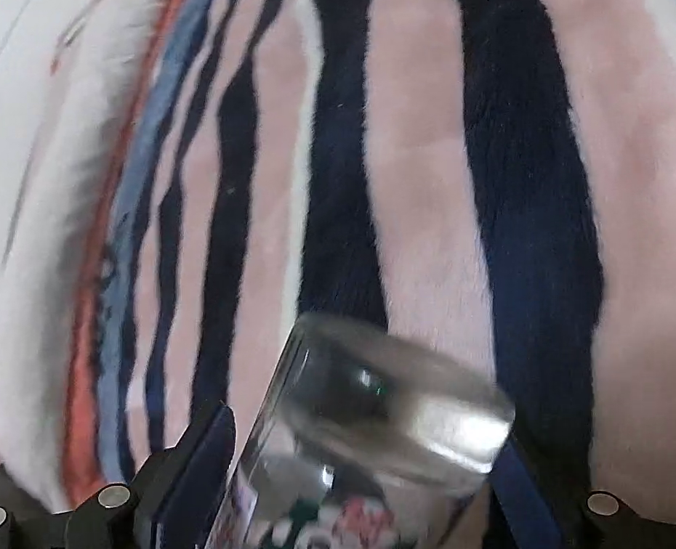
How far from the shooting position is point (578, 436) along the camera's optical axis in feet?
0.27

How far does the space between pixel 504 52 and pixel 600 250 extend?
0.209 feet

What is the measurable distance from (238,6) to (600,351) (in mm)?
315

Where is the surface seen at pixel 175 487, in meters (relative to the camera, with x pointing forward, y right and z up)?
(0.078, -0.033, -0.042)

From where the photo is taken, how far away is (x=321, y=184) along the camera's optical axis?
156mm

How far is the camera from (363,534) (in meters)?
0.09

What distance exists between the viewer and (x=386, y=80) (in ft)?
0.47

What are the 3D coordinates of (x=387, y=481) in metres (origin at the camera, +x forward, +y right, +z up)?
(0.087, 0.010, -0.043)

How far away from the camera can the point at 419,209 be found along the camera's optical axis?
12.4 cm

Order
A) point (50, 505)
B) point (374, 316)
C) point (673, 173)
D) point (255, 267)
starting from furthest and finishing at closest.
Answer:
point (50, 505), point (255, 267), point (374, 316), point (673, 173)

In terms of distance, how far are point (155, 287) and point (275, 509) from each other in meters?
0.20

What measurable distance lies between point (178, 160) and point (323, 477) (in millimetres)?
238

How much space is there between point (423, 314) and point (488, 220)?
30 mm

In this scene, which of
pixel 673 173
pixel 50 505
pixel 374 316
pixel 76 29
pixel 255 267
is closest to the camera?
pixel 673 173

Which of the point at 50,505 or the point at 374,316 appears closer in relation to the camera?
the point at 374,316

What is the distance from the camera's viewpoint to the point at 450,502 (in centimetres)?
8.7

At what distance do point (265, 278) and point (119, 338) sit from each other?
7.49 inches

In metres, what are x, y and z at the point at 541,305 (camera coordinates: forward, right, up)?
(0.095, 0.047, -0.007)

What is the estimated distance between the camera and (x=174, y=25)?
0.41m

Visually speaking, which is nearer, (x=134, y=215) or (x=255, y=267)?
(x=255, y=267)

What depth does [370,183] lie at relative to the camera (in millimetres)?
138

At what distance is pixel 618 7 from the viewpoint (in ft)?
0.27
